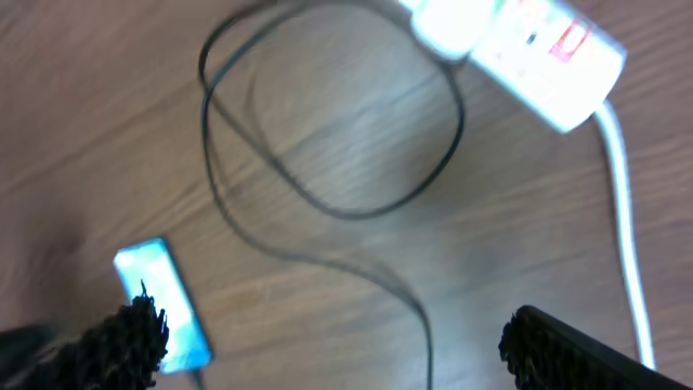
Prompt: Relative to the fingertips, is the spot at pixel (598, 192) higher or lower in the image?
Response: higher

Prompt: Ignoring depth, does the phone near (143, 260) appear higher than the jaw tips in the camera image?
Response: yes

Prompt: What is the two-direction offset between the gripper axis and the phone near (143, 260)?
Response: left: 22.9 cm, then down: 16.3 cm

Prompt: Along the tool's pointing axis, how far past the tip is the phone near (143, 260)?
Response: 25.6 cm

